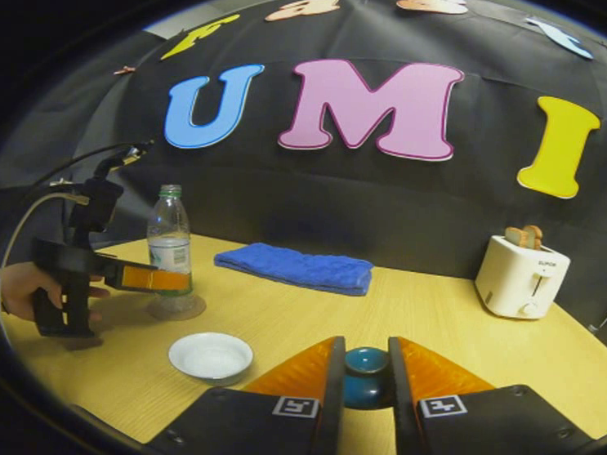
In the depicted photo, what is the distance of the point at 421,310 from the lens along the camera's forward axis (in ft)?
1.191

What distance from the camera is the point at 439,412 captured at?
45mm

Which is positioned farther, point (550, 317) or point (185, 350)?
point (550, 317)

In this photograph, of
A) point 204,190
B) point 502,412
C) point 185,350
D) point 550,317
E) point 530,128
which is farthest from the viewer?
point 204,190

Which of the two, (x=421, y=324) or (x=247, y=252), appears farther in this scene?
(x=247, y=252)

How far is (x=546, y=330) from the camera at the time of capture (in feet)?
0.777

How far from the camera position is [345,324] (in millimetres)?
327

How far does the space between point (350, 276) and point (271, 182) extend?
317mm

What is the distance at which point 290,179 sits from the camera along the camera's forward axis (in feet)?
1.883

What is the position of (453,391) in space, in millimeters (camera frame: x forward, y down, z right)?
(59, 70, 52)

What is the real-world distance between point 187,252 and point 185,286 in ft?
0.179

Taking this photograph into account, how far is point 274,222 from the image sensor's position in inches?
24.89

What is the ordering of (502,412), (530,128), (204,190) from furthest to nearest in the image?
(204,190) > (530,128) > (502,412)

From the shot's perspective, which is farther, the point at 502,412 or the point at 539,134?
the point at 539,134

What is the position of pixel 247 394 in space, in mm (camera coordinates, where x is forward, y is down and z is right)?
(67, 65, -25)

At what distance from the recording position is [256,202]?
62.9 cm

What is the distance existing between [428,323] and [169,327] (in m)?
0.394

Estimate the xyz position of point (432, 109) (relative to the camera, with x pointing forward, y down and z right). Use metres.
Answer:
(0.404, -0.294, 0.241)

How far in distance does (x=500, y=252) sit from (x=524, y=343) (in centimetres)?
20.9

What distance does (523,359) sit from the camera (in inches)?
7.31

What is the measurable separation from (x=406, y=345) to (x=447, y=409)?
0.070 metres

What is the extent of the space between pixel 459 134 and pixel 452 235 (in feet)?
0.873

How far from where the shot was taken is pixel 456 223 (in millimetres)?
473
